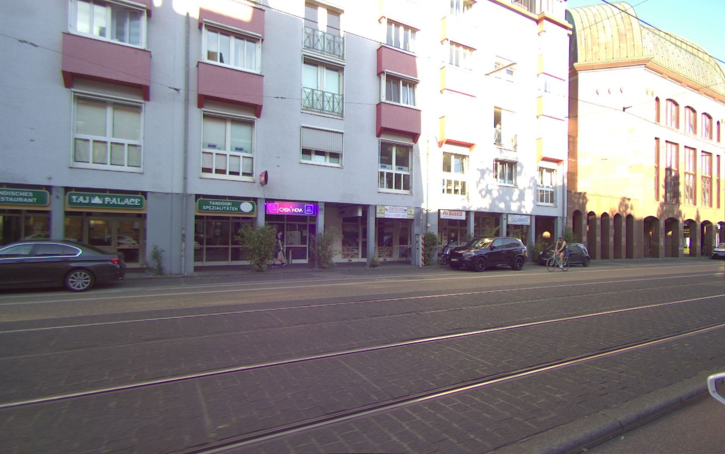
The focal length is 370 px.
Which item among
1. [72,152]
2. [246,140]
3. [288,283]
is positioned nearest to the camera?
[288,283]

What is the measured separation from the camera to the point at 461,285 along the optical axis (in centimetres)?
1061

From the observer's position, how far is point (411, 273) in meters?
16.3

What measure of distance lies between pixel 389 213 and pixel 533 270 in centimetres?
761

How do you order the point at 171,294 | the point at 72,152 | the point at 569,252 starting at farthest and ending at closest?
the point at 569,252 → the point at 72,152 → the point at 171,294

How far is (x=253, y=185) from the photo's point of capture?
16.1 meters

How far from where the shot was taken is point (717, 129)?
3968 cm

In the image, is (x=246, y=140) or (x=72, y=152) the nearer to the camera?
(x=72, y=152)

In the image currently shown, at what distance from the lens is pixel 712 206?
39058 millimetres

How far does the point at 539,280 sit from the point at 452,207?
32.1 feet

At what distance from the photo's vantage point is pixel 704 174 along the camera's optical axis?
3877 cm

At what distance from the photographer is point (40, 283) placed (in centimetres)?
1063

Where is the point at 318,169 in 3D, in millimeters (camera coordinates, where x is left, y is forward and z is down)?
(2080, 17550, -2585)

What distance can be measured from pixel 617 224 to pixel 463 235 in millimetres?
14324

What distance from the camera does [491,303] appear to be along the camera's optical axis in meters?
7.88

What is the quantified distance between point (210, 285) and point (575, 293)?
10.7m

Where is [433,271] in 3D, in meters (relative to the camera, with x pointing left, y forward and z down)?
(-3.36, 17.59, 2.00)

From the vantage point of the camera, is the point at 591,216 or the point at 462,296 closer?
the point at 462,296

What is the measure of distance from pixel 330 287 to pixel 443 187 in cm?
1250

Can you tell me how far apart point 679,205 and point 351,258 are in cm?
3421

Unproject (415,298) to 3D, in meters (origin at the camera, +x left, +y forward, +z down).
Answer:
(-1.19, 8.38, 1.55)

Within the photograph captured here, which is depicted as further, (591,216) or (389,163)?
(591,216)

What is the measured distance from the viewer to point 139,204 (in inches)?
555
